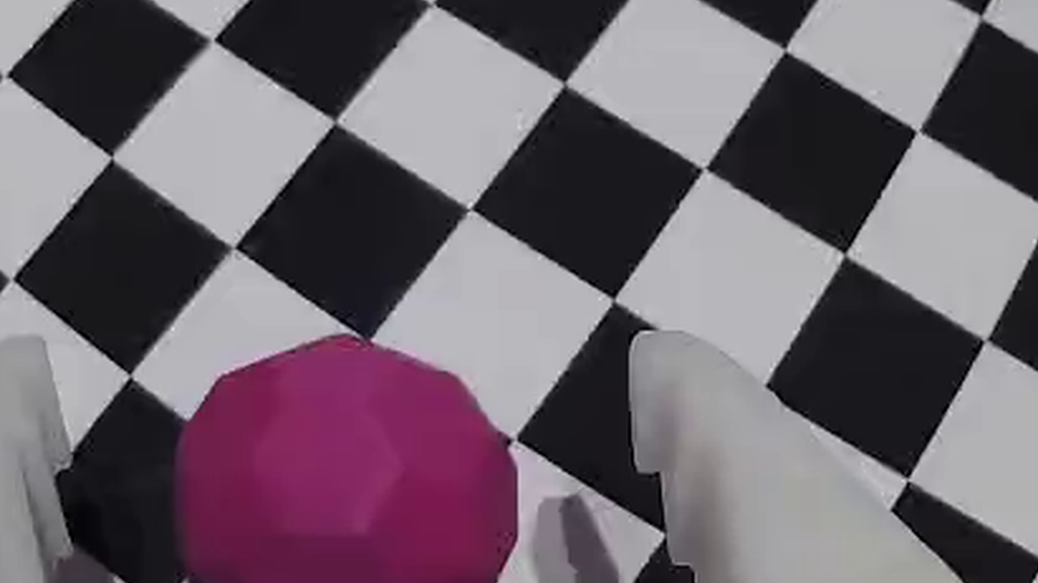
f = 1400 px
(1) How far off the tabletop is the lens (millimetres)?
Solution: roughly 150 mm
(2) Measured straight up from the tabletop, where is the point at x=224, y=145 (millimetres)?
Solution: roughly 0 mm
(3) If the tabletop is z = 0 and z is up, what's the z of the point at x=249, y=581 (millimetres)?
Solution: roughly 26 mm
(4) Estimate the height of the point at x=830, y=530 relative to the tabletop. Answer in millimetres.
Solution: roughly 62 mm
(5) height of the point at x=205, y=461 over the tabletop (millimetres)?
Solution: roughly 27 mm
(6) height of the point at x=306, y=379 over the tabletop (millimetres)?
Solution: roughly 29 mm
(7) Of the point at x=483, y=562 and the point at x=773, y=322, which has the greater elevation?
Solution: the point at x=483, y=562
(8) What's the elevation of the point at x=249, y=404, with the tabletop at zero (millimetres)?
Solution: roughly 29 mm
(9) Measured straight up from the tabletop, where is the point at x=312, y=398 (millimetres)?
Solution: roughly 30 mm
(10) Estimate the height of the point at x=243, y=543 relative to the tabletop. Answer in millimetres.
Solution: roughly 28 mm
